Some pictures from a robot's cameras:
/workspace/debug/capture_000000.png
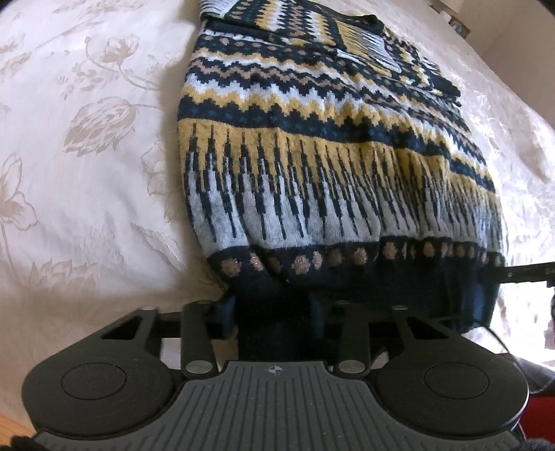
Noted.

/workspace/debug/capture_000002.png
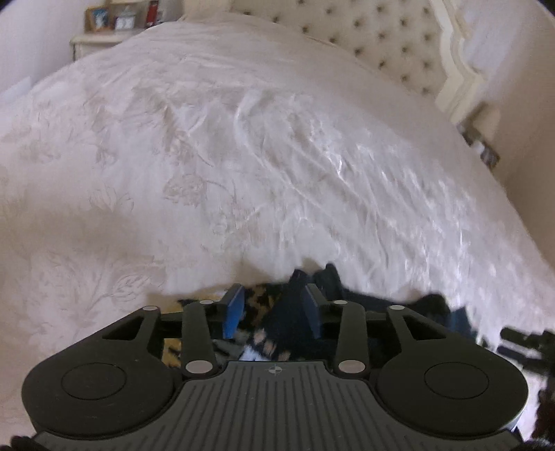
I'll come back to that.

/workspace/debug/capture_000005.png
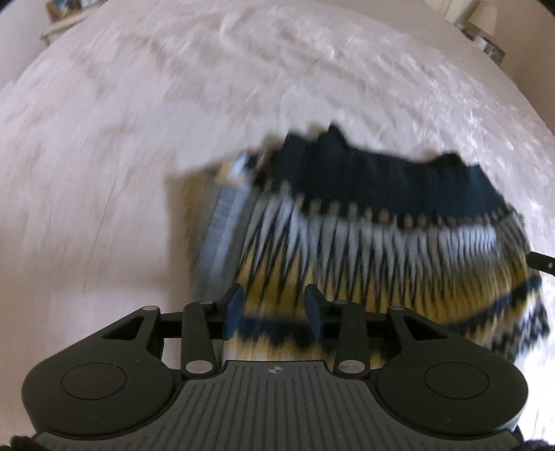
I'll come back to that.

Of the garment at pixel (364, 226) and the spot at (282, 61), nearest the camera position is the garment at pixel (364, 226).
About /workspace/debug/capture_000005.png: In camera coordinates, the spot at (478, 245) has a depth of 9.0 in.
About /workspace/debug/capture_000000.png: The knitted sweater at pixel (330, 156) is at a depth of 7.5 in.
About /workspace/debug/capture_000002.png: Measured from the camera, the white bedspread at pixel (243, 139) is 15.6 in away.
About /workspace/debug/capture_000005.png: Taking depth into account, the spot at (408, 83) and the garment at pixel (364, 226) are 13.7 in apart.
